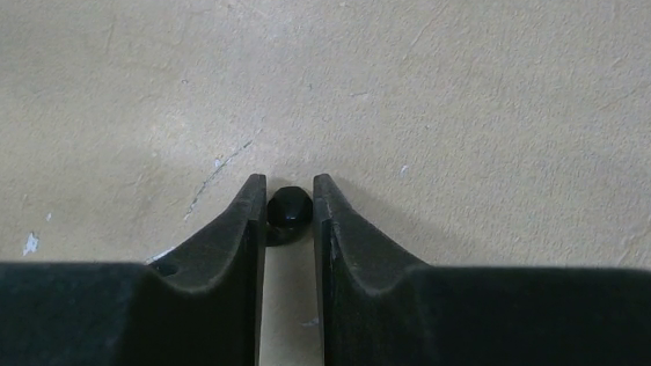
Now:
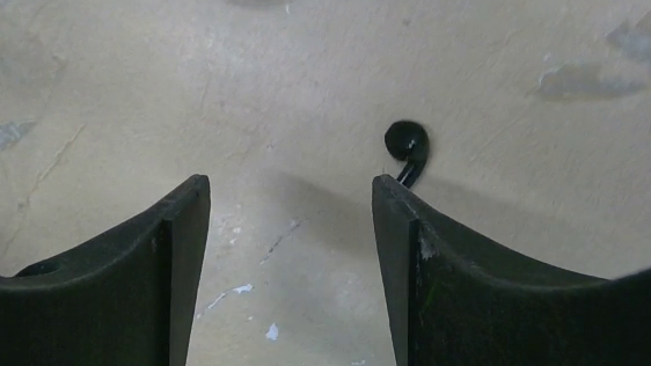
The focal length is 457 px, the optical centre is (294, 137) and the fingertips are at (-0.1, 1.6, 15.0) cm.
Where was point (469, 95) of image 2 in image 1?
out of view
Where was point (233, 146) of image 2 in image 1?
[144, 87]
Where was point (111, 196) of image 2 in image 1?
[7, 169]
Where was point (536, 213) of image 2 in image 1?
[482, 105]
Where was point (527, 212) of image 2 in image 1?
[472, 107]
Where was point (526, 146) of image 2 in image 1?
[458, 34]
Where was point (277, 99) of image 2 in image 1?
[189, 29]
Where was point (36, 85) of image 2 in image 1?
out of view
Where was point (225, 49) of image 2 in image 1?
out of view
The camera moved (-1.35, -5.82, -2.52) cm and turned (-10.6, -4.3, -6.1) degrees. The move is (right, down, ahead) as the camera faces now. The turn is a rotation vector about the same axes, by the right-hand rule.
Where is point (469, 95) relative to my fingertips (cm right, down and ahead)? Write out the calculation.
Match in image 1: out of view, so can't triangulate
Depth by eye ≈ 16.8 cm
Right of the camera = (x - centre x) * depth / focal length = (469 - 294) * 16.8 / 457 = 6.4 cm
Down from the camera = (y - centre y) * depth / focal length = (95 - 137) * 16.8 / 457 = -1.5 cm
Offset = (right, down, depth) - fingertips = (6.4, -1.5, 16.8) - (-0.1, 1.6, 15.0) = (6.5, -3.1, 1.8) cm
Between the fingers? no
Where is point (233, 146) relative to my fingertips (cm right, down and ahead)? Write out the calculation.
Match in image 1: (144, 87)
Lens distortion: small
Without the rotation = (144, 87) rotated by (10.6, 4.3, 6.1) degrees = (187, -14)
Disparity in y = -14 - 146 = -160 px
Pixels from centre = -14 - 137 = -151 px
Depth = (focal length * move down - pixels from centre * move ahead) / disparity = (457 * (-5.82) - (-151) * (-2.52)) / (-160) = (-2659.74 - 380.52) / (-160) = -3040.26 / (-160) = 19.0 cm
Right of the camera = (x - centre x) * depth / focal length = (233 - 294) * 19.0 / 457 = -2.5 cm
Down from the camera = (y - centre y) * depth / focal length = (146 - 137) * 19.0 / 457 = 0.4 cm
Offset = (right, down, depth) - fingertips = (-2.5, 0.4, 19.0) - (-0.1, 1.6, 15.0) = (-2.4, -1.2, 4.0) cm
Between the fingers? no
